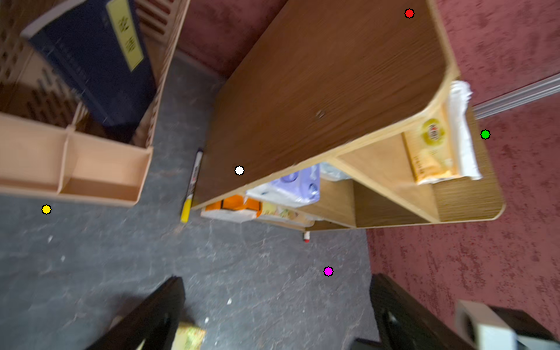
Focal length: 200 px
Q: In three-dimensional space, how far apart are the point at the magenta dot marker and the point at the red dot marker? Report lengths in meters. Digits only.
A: 0.604
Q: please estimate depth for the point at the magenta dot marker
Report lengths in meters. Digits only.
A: 0.596
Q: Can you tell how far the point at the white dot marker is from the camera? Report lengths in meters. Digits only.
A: 0.261
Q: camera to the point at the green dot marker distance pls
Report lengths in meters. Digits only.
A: 0.640
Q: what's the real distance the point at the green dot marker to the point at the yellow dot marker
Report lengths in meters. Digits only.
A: 1.074
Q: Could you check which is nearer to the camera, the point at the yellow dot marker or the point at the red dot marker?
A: point at the red dot marker
